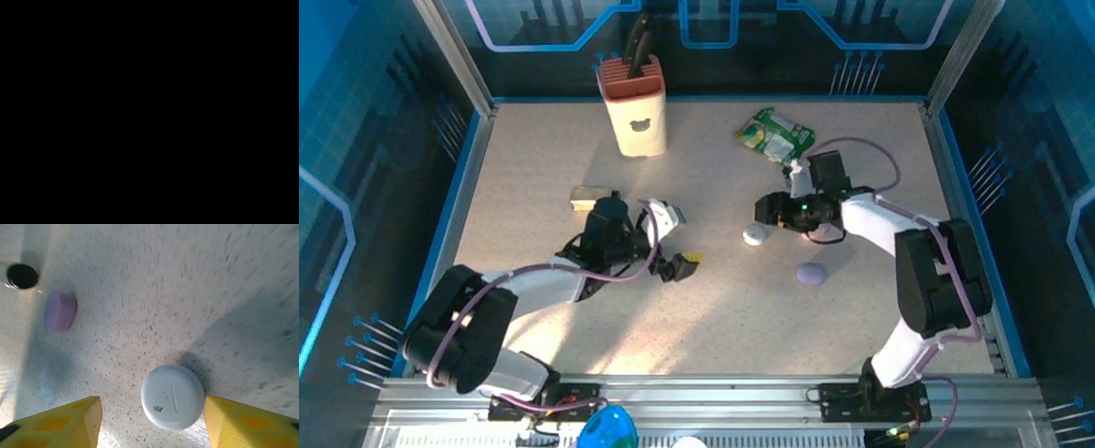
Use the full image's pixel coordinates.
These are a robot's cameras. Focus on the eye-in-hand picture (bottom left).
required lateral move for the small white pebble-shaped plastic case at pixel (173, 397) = right
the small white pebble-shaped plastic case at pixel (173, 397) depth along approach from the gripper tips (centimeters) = 3
